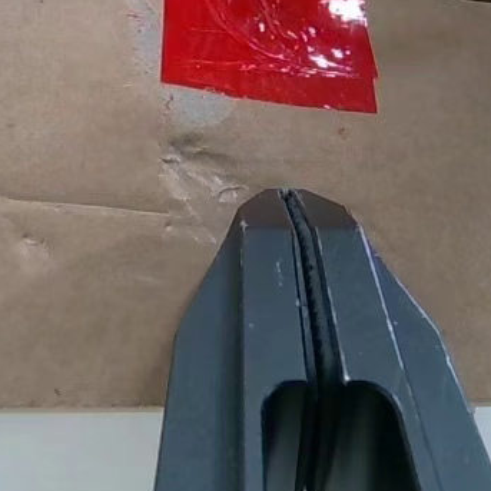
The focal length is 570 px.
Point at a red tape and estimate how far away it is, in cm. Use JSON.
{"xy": [268, 40], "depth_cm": 12.3}
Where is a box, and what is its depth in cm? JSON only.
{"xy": [219, 199], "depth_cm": 10.5}
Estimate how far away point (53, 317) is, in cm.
8.9
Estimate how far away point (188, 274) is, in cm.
9.7
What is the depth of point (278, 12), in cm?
12.7
